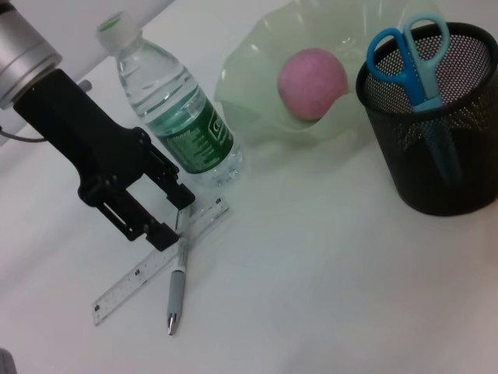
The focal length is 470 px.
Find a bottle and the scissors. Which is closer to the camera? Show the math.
Bottle: pixel (165, 95), depth ≈ 39.6 cm
Scissors: pixel (422, 93), depth ≈ 31.2 cm
Compare the depths: 31.2 < 39.6
Closer: scissors
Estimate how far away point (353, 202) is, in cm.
37.9
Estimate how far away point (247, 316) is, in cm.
35.7
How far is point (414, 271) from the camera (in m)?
0.32
